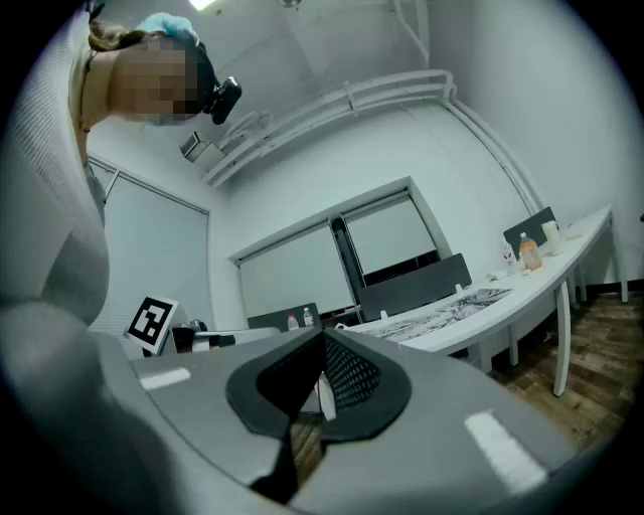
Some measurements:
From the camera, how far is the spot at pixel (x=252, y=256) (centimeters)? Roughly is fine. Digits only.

172

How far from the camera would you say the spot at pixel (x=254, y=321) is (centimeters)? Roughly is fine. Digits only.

133

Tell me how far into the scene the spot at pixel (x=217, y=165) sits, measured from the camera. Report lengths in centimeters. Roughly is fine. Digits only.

149

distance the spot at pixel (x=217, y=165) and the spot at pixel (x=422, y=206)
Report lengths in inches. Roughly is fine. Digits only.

90

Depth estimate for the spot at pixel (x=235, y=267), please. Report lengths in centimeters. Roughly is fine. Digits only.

176

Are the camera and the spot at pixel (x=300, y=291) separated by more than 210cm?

Nope

